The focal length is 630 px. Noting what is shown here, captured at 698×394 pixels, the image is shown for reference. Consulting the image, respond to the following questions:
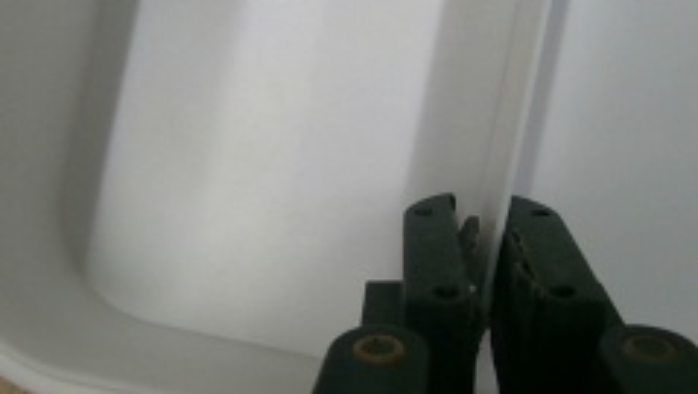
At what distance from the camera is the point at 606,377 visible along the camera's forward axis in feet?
0.217

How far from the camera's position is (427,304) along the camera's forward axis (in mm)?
78

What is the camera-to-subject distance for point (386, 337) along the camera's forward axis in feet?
0.242

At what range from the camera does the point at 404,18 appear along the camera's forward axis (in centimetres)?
13.2

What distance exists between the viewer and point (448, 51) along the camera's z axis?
0.430ft

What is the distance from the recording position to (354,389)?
0.065 m
